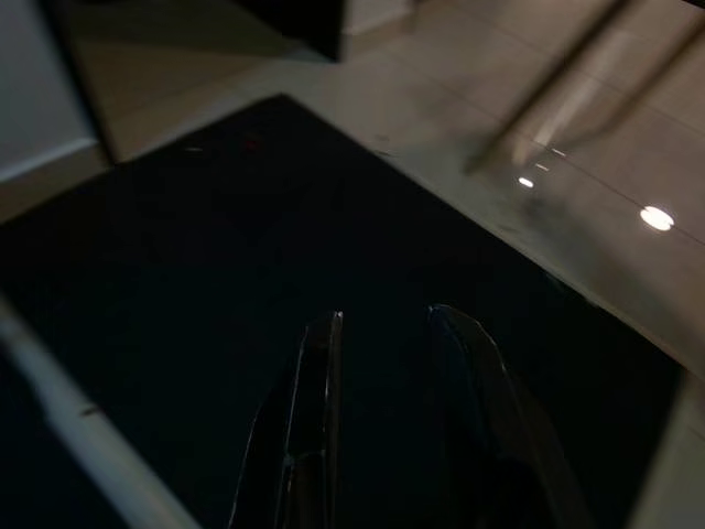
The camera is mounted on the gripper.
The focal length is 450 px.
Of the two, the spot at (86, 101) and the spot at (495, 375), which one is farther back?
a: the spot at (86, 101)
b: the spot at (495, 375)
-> a
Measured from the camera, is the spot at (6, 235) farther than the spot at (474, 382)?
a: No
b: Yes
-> b
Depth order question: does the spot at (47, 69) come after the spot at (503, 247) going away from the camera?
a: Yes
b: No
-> b
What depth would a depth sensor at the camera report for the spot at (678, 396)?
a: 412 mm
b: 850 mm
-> b
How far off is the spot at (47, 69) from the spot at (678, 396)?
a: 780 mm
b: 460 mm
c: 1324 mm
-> c
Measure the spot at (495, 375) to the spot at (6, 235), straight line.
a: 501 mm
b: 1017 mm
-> b
